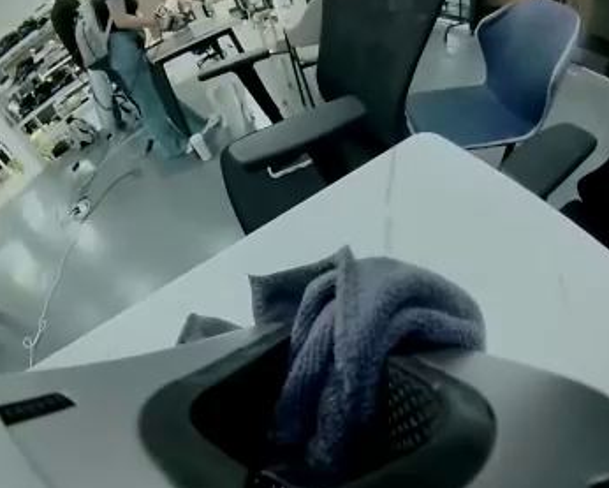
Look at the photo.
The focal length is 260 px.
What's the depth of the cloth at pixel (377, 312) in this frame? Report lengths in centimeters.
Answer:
Roughly 7.6 centimeters
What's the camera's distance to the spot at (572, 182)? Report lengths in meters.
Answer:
Roughly 0.888 meters
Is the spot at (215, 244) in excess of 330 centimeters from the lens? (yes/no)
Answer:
No
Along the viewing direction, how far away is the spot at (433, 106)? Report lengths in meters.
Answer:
Roughly 0.813 meters
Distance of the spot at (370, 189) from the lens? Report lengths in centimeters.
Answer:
Roughly 27.3 centimeters
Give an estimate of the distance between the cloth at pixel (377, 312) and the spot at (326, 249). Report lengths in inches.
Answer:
Roughly 6.9 inches
